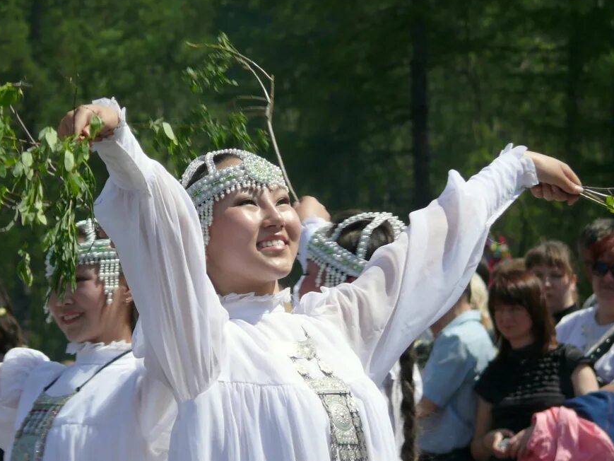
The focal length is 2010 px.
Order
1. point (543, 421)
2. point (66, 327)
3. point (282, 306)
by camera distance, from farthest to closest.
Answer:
point (543, 421)
point (66, 327)
point (282, 306)

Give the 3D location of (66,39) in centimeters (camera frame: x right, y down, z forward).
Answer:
(-242, -192, 2024)

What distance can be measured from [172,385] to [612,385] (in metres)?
4.19

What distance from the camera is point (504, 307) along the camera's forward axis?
8.53 meters

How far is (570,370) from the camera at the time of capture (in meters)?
8.29

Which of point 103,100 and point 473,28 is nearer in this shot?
point 103,100

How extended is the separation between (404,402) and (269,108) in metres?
1.06

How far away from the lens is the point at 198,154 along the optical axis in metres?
6.21

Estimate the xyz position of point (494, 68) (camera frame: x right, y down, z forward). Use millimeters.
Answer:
(1729, -1491, 18549)

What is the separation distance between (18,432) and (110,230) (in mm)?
1813

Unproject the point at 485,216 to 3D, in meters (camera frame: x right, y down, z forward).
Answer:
(0.47, -0.04, 5.30)

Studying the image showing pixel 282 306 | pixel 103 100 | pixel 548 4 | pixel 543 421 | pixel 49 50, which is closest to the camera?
pixel 103 100

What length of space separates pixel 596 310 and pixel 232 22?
11.3 meters

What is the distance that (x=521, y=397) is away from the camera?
8371 millimetres

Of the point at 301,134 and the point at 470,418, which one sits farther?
the point at 301,134

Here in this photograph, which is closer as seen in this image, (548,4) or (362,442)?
(362,442)

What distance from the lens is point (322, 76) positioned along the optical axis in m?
17.8

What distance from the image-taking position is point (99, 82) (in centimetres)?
1934

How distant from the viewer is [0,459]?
8815 mm

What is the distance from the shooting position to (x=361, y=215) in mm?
6761

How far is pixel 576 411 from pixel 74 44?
42.9 ft

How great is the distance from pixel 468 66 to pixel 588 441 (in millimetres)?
11097

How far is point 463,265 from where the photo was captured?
17.1 ft
